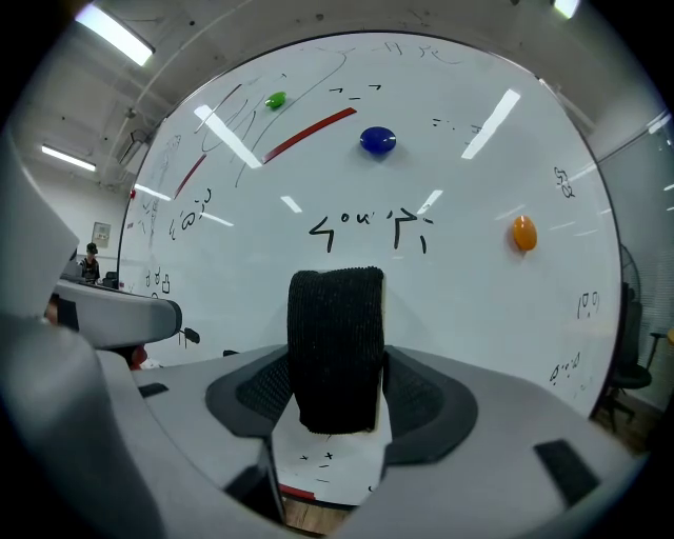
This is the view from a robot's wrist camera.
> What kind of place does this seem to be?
It looks like an indoor office or lab space with bright ceiling lights.
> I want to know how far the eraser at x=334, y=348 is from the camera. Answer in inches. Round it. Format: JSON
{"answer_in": 3}
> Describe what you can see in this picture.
A grey and black gripper holds a dark, fuzzy block in front of a large whiteboard. The board has black marker writing, red strips and a few coloured oval pieces on it. Around it are white walls, bright ceiling lights, an office chair on the right and a person in the distance on the left.
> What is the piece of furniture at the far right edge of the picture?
It is a dark office chair.
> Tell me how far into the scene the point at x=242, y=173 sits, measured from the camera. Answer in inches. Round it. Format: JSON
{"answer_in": 5}
